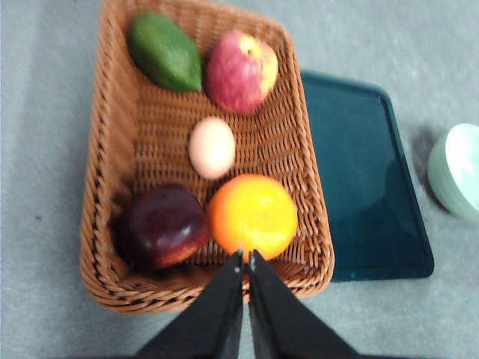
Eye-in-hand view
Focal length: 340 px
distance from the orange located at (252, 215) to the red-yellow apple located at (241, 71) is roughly 13.8 centimetres
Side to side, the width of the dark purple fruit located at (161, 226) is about 6.8 centimetres.
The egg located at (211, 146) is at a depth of 30.7 centimetres.
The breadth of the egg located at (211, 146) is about 4.3 centimetres.
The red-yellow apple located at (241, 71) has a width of 6.9 centimetres.
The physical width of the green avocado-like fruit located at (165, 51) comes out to 5.6 centimetres.
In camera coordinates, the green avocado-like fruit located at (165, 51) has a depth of 31.2 centimetres.
